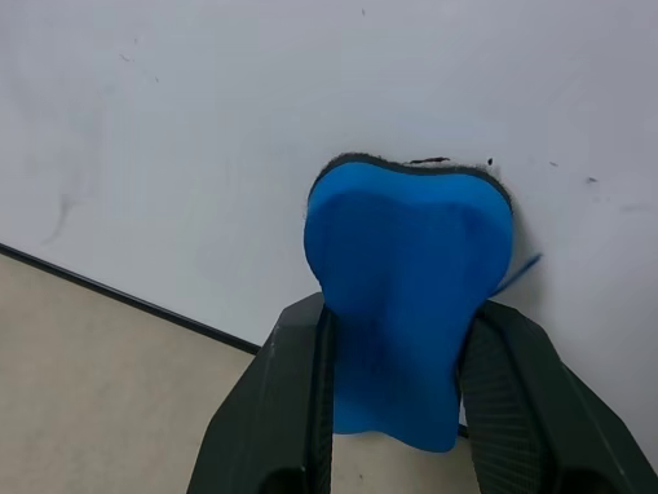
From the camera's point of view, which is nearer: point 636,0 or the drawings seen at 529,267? point 636,0
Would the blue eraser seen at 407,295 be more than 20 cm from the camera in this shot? no
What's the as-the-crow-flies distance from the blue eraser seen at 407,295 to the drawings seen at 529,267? 3 cm
